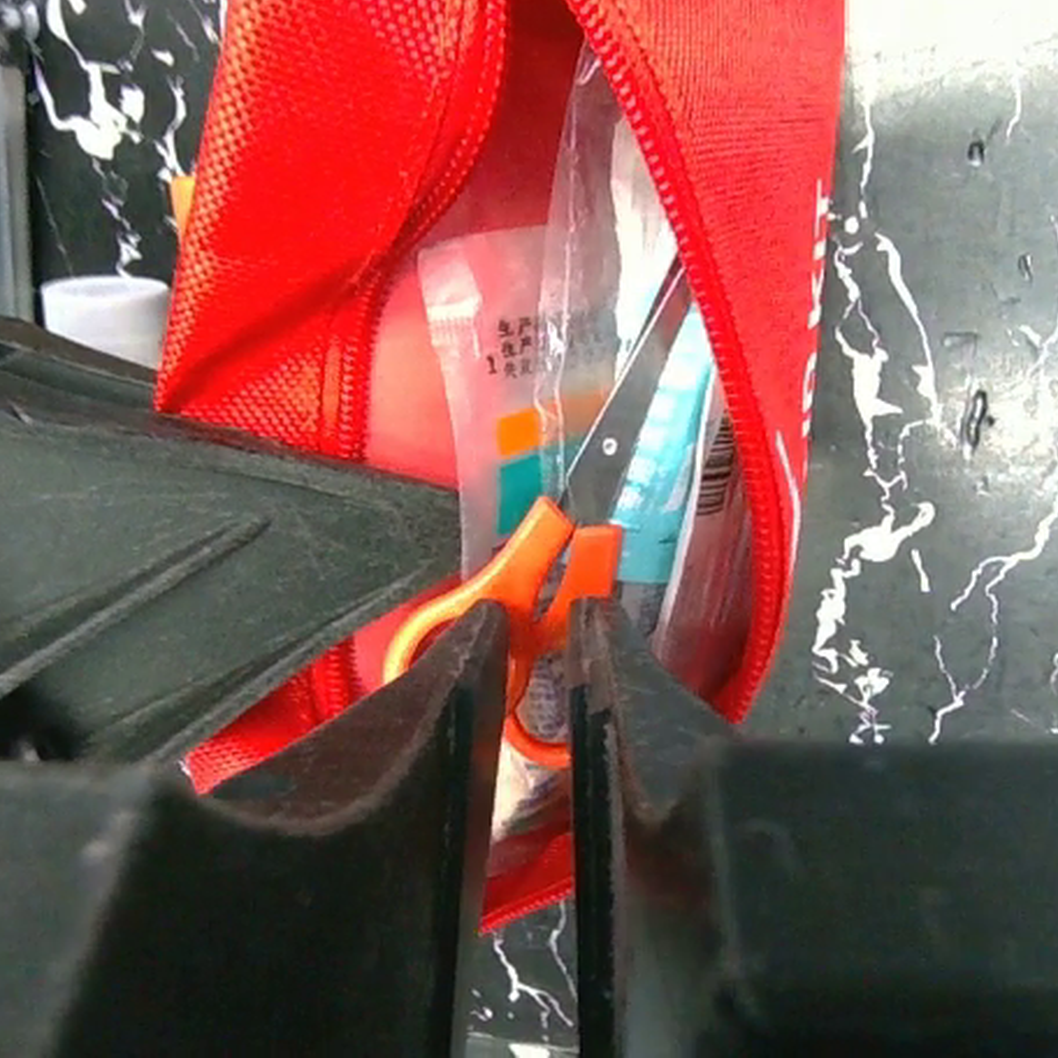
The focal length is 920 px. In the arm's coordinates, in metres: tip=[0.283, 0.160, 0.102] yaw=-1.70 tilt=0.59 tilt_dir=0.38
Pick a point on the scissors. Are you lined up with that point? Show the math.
Scissors: at (571, 523)
Where the gripper would land: (536, 612)
Offset right in the picture ≈ 0.004 m
Offset up in the picture ≈ 0.016 m
Picture right, in the arm's axes = (cos(yaw), sin(yaw)) = (cos(-1.70), sin(-1.70)) = (-0.129, -0.992)
Picture up, in the arm's axes = (-sin(yaw), cos(yaw)) = (0.992, -0.129)
Move = offset right × picture right + offset up × picture up = 0.004 × (-0.129, -0.992) + 0.016 × (0.992, -0.129) = (0.015, -0.006) m
Goal = tip + move = (0.283, 0.160) + (0.015, -0.006) = (0.298, 0.154) m
Length of the move = √(0.015² + (-0.006)²) = 0.016 m
Lined up (within 0.02 m)? 0.016 < 0.02, so yes
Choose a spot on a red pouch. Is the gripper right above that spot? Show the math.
Red pouch: at (395, 77)
Where the gripper would land: (536, 612)
Offset right in the picture ≈ -0.007 m
Offset up in the picture ≈ 0.078 m
Picture right, in the arm's axes = (cos(yaw), sin(yaw)) = (cos(-1.70), sin(-1.70)) = (-0.129, -0.992)
Picture up, in the arm's axes = (-sin(yaw), cos(yaw)) = (0.992, -0.129)
Move = offset right × picture right + offset up × picture up = -0.007 × (-0.129, -0.992) + 0.078 × (0.992, -0.129) = (0.078, -0.003) m
Goal = tip + move = (0.283, 0.160) + (0.078, -0.003) = (0.361, 0.157) m
Length of the move = √(0.078² + (-0.003)²) = 0.078 m
Lined up (within 0.02 m)? 0.078 ≥ 0.02, so no
